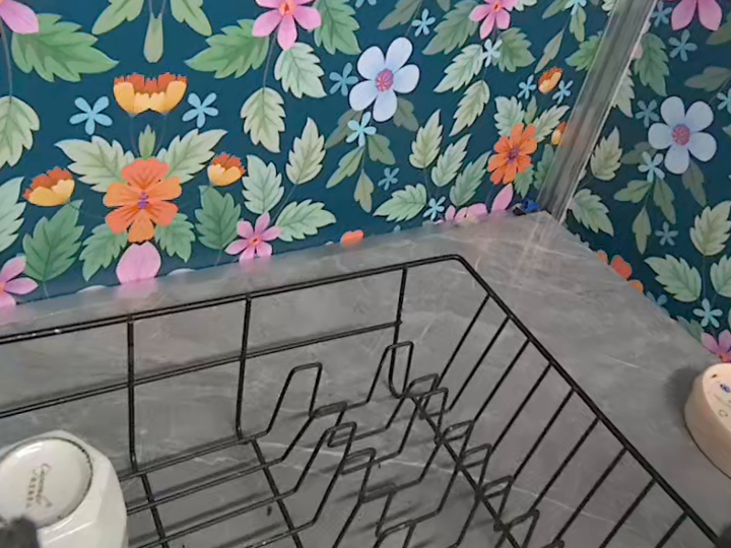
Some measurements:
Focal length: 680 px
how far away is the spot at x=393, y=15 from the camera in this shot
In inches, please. roughly 26.1 inches
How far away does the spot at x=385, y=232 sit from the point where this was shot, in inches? roughly 33.2 inches
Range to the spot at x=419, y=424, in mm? roughly 606 millimetres
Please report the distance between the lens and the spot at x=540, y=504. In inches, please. roughly 22.6 inches
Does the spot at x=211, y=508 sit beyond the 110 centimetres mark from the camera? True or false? false
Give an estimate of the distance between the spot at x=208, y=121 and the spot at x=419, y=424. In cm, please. roughly 31.8 centimetres
